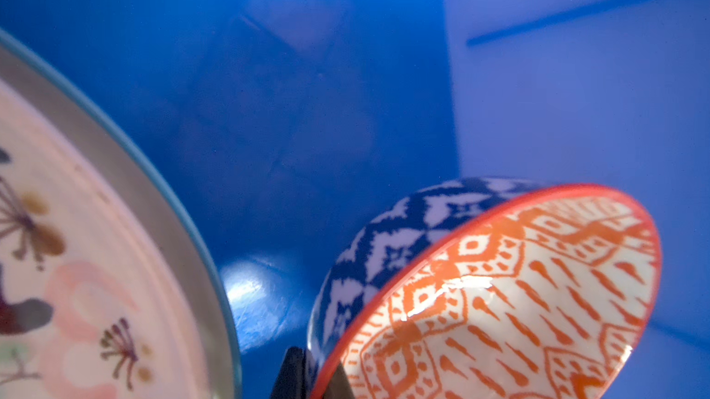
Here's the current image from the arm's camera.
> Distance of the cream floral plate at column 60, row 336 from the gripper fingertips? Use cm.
Around 6.5 centimeters to the cream floral plate.
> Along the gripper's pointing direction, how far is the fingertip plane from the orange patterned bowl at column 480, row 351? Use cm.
That'd be 2.5 centimeters.
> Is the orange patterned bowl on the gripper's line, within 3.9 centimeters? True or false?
False.
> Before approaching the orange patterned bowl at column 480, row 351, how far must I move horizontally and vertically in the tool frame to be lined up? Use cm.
The gripper should go 7.2 centimeters right and 2.9 centimeters down.
